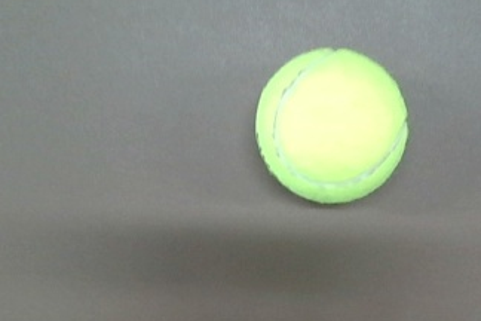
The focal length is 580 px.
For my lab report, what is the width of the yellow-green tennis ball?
About 6.2 centimetres, judging by the image.
